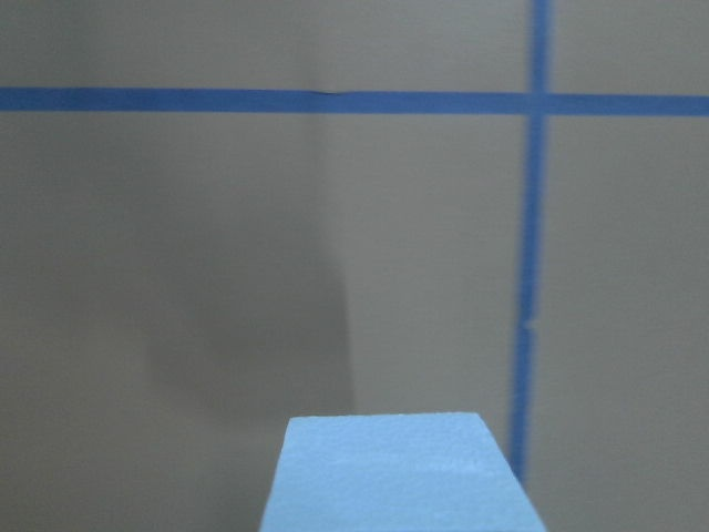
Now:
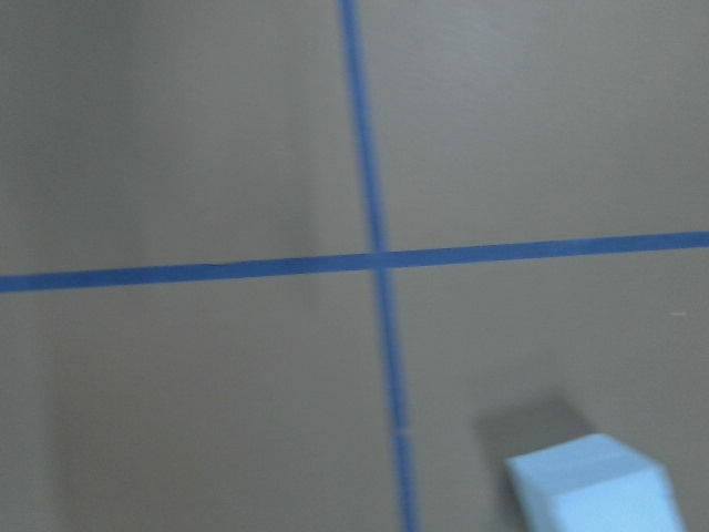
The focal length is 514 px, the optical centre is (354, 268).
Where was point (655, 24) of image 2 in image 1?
out of view
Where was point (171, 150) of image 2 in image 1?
out of view
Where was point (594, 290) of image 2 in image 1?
out of view
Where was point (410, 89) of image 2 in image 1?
out of view
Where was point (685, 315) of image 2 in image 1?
out of view
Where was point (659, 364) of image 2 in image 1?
out of view
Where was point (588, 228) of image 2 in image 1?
out of view
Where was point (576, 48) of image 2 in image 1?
out of view
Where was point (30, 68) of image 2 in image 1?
out of view
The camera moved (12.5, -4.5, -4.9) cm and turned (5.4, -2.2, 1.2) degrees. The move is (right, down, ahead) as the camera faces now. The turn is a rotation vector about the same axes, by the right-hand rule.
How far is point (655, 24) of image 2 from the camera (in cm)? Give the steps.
In image 1: out of view, so can't triangulate
Depth by eye: about 30.4 cm
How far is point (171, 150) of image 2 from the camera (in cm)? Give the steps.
In image 1: out of view, so can't triangulate
Depth by eye: about 29.0 cm
